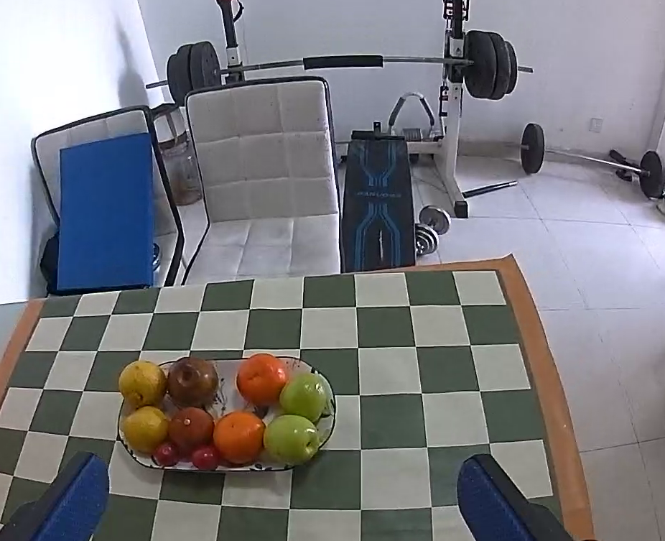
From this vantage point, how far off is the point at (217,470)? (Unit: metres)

Around 0.4 metres

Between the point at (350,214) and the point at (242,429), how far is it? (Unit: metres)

Around 1.4 metres

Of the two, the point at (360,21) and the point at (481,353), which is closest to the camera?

The point at (481,353)

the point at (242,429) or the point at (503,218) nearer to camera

The point at (242,429)

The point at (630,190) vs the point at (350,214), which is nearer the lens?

The point at (350,214)

